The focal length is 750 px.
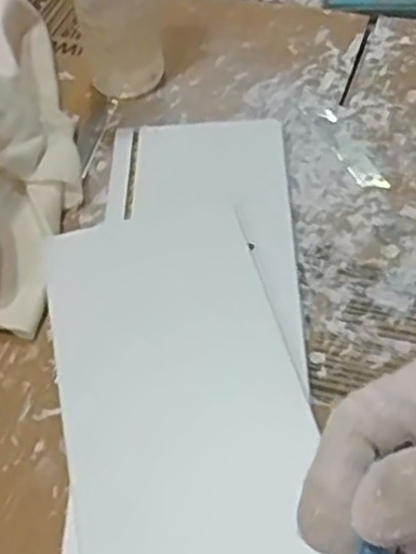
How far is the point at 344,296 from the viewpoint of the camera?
1.458 feet

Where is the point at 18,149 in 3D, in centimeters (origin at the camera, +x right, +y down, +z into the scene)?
(-13.0, -8.8, 51.7)

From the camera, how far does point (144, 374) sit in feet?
1.318

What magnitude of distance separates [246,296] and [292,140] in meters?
0.159

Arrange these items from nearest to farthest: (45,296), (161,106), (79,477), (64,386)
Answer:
(79,477) → (64,386) → (45,296) → (161,106)

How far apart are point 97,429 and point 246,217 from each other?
16.9 cm

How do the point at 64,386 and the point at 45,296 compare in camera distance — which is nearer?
the point at 64,386

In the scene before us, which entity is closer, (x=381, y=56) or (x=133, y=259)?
(x=133, y=259)

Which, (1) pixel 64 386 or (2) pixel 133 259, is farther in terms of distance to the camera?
(2) pixel 133 259

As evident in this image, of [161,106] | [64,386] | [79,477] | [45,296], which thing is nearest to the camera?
[79,477]

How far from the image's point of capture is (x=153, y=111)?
57.7 centimetres

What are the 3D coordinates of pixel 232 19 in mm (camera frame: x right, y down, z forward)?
(21, -220, 639)

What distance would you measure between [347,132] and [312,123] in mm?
27

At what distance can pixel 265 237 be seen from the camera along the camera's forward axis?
0.464m

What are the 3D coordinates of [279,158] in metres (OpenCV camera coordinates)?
(0.050, -0.083, 0.519)

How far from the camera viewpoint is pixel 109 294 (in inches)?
17.16

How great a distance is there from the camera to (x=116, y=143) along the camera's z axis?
534 mm

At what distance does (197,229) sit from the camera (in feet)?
1.525

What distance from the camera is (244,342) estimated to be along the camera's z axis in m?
0.408

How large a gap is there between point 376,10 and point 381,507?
0.498m

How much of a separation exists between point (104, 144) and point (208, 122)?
7.7cm

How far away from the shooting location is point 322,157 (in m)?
0.526

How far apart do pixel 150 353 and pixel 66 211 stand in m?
0.142
